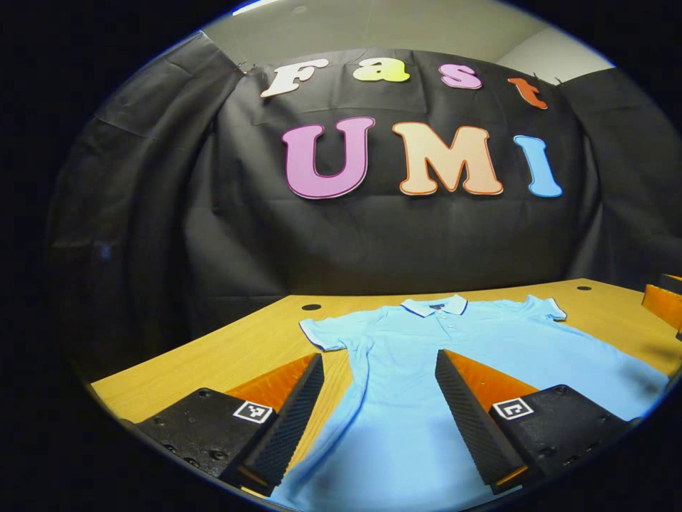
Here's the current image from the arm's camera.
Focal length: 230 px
> How far does the surface at (332, 109) lie from the point of view of this shot? No need to be exact.
65 cm
> How far does the surface at (379, 279) lie from the point of view of this shot? No need to be exact.
67 cm
> How far does the surface at (446, 197) lie from the point of view of this shot? No need to be exact.
59 cm
